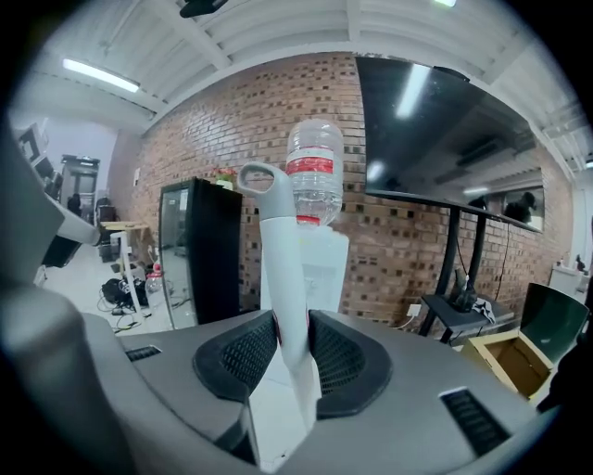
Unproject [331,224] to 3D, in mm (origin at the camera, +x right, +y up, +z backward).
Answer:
(212, 78, -851)

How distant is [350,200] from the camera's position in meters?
0.809

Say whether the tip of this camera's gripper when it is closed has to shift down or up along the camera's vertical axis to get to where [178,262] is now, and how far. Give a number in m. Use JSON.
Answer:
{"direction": "down", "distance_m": 0.086}

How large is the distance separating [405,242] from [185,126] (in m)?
2.437

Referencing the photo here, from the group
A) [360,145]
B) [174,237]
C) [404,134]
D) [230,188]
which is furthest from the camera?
[230,188]

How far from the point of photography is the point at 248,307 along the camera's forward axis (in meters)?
1.083

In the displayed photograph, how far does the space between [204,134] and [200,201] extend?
1.042 metres

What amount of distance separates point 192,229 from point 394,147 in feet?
3.059

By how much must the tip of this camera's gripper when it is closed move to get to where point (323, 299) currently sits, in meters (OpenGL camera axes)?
(0.103, -0.168, -0.367)

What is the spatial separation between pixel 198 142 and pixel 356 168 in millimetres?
1492

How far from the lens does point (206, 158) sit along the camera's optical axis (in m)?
1.065

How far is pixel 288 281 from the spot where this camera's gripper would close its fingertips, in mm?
42

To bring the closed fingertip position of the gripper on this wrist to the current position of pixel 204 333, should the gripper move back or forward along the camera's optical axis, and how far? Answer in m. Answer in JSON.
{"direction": "back", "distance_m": 0.051}

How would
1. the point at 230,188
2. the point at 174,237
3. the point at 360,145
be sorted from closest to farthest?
the point at 174,237
the point at 360,145
the point at 230,188

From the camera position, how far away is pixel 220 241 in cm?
81.4

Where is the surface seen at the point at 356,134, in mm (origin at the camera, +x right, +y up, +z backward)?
(385, 668, -753)

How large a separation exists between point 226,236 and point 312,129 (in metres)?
0.773

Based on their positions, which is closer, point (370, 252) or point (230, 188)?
point (370, 252)

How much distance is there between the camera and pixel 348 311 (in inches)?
34.30

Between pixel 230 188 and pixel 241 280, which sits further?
pixel 241 280

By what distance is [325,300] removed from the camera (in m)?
0.473

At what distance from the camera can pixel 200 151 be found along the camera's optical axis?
3.544 feet

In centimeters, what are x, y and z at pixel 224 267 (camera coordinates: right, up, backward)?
(-48.5, -20.2, -86.6)

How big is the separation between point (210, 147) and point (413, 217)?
1.705 meters

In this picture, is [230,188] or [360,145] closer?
[360,145]

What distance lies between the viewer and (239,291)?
3.573 ft

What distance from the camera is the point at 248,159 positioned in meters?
0.954
